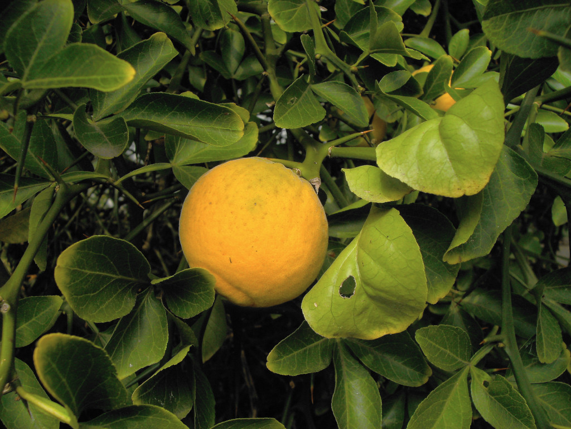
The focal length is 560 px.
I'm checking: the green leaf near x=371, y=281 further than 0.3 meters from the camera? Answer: no
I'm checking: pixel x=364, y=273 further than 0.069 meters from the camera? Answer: yes
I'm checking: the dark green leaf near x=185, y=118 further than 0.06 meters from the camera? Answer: yes
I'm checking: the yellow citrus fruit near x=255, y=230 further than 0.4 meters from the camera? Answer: no
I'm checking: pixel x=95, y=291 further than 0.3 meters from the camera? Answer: no
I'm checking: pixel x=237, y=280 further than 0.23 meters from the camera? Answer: no
